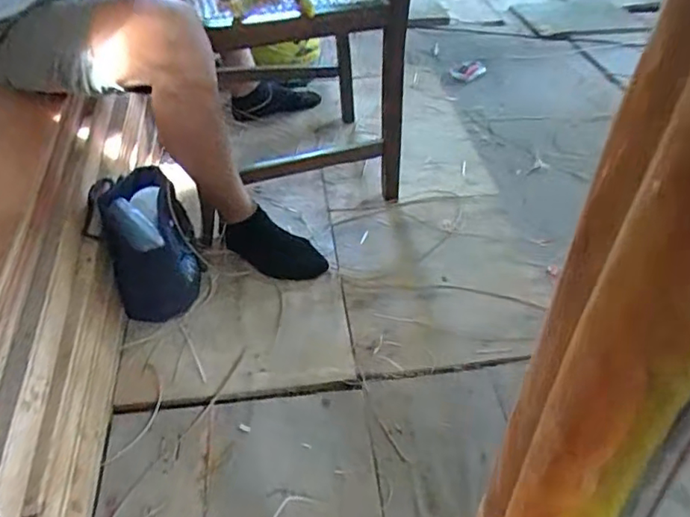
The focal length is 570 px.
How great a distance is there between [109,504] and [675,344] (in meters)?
0.890

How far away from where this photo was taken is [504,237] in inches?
47.65

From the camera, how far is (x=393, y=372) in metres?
0.949

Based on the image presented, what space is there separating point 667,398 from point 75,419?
84.1cm

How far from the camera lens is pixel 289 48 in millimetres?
1621

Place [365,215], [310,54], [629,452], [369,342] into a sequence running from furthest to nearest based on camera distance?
[310,54], [365,215], [369,342], [629,452]

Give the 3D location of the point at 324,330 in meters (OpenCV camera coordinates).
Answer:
(-0.036, 0.126, 1.008)

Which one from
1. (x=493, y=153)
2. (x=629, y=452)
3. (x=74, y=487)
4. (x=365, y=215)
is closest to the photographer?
(x=629, y=452)

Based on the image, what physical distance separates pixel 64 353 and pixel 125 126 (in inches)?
25.51

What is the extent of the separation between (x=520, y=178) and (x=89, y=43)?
0.955 m

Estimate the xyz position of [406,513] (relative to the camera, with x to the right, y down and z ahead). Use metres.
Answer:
(0.086, 0.355, 0.799)

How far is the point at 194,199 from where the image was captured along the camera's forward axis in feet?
3.974

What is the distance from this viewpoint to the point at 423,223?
1255 mm

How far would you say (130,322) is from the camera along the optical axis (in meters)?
1.025

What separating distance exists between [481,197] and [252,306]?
58.5cm

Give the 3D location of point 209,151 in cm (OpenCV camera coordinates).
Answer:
(-21.9, -17.3, 92.7)

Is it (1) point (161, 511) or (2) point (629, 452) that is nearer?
(2) point (629, 452)

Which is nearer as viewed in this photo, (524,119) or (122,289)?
(122,289)

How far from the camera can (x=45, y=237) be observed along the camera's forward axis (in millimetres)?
863

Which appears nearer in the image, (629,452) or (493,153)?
(629,452)

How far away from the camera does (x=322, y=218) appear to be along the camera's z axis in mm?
1243

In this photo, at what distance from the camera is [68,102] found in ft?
3.348

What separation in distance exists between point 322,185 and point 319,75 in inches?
15.44
